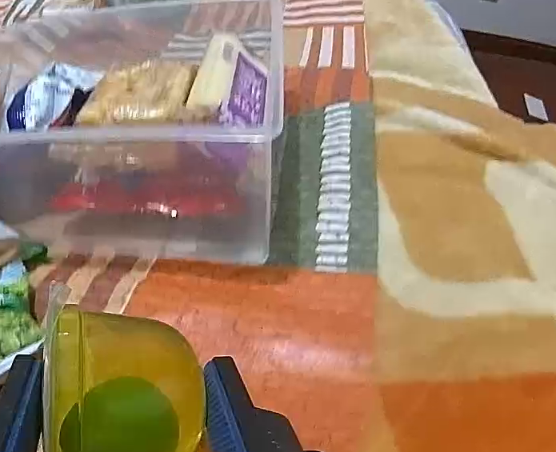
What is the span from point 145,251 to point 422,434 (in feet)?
0.47

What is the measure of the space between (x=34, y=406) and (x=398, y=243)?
179 mm

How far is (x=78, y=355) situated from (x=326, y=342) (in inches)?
4.38

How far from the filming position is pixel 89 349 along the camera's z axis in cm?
10.0

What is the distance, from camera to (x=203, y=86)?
0.717 ft

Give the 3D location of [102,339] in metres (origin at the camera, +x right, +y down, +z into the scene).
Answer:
(-0.039, 0.026, 0.104)

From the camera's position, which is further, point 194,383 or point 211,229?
point 211,229

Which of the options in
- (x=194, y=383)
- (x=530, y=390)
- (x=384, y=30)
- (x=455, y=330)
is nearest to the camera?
(x=194, y=383)

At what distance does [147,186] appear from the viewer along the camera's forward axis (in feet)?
0.63

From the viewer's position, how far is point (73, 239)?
0.22 meters

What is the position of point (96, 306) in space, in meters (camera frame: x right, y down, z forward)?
(-0.075, 0.034, 0.194)

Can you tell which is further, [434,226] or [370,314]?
[434,226]

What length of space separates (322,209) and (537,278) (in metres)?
0.11

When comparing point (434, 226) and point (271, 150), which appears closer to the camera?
point (271, 150)

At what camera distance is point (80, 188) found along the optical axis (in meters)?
0.20

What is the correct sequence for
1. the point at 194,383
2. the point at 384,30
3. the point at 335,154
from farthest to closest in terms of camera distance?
the point at 384,30, the point at 335,154, the point at 194,383

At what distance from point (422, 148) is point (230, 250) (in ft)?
0.43

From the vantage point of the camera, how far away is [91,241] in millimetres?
219

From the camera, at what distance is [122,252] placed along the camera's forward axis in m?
0.22

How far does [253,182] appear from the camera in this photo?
7.57 inches

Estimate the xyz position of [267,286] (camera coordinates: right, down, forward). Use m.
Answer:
(-0.004, 0.025, 0.211)

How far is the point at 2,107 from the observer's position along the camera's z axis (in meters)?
0.22

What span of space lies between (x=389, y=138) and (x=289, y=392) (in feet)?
0.54
